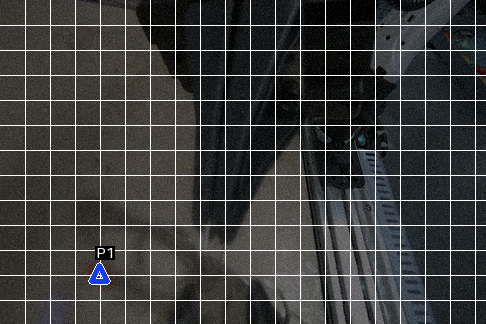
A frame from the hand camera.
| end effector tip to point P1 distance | 29.6 cm |
